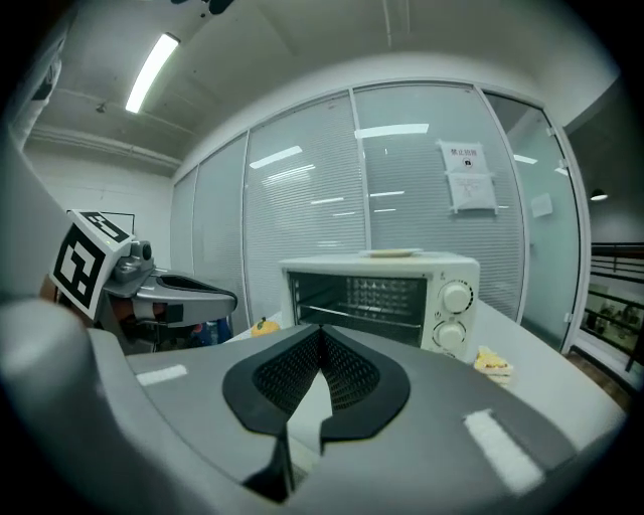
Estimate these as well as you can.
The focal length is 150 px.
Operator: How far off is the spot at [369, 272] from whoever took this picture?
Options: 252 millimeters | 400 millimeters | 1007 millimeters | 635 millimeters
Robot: 252 millimeters
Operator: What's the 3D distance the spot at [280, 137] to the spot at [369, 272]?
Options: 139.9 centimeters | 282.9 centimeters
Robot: 139.9 centimeters
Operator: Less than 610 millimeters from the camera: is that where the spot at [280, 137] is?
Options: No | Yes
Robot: No
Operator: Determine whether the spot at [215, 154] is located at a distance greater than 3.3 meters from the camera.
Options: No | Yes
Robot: No
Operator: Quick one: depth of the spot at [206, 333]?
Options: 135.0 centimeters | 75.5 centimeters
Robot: 75.5 centimeters
